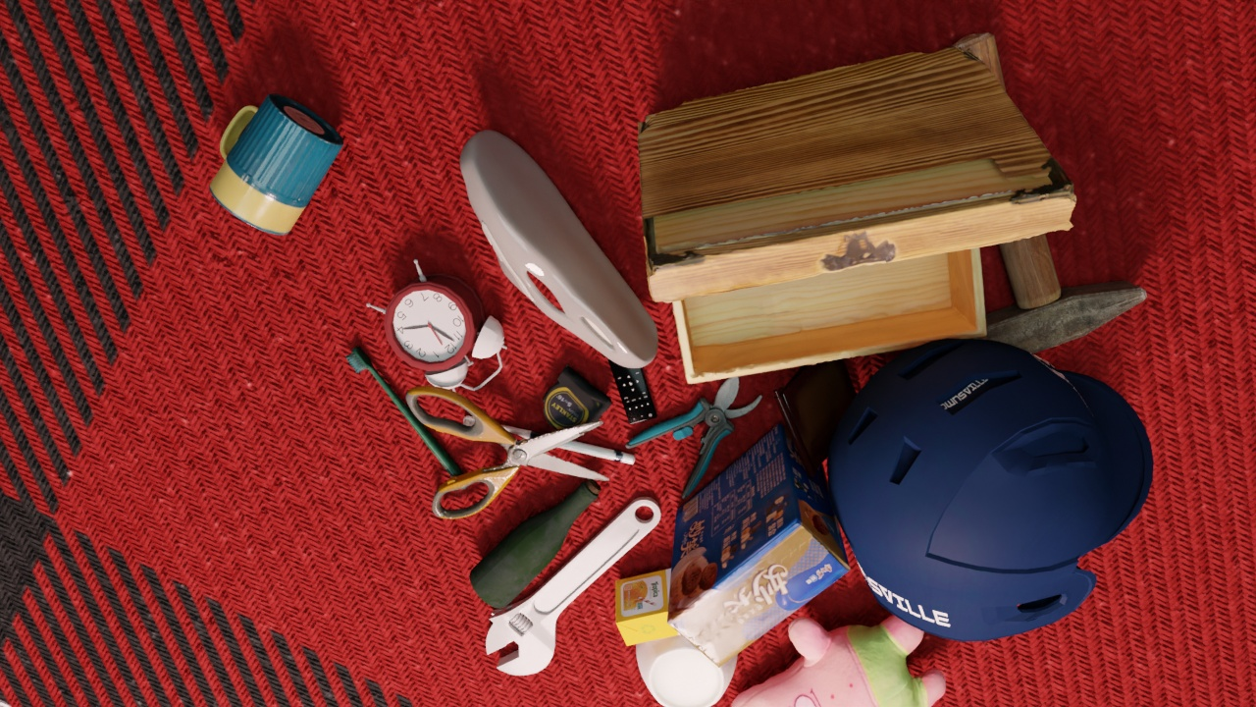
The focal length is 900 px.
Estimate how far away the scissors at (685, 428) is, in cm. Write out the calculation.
Edge pixels: (627, 446), (761, 396)
Actual span parallel to the image plane ≈ 14.9 cm
Span in the image = √((761 − 627)² + (446 − 396)²) = 143 px
Depth = focal length × actual span ÷ span in the image = 900 × 14.9 ÷ 143 = 93.8 cm
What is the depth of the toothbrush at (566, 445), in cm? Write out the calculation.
Edge pixels: (462, 420), (635, 460)
Actual span parallel to the image plane ≈ 18.7 cm
Span in the image = √((635 − 462)² + (460 − 420)²) = 178 px
Depth = focal length × actual span ÷ span in the image = 900 × 18.7 ÷ 178 = 94.6 cm
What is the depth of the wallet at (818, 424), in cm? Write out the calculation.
Edge pixels: (797, 371), (826, 457)
Actual span parallel to the image plane ≈ 8.8 cm
Span in the image = √((826 − 797)² + (457 − 371)²) = 91 px
Depth = focal length × actual span ÷ span in the image = 900 × 8.8 ÷ 91 = 87.0 cm
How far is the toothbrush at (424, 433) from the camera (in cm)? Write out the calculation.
Edge pixels: (351, 350), (456, 476)
Actual span parallel to the image plane ≈ 17.3 cm
Span in the image = √((456 − 351)² + (476 − 350)²) = 164 px
Depth = focal length × actual span ÷ span in the image = 900 × 17.3 ÷ 164 = 94.9 cm
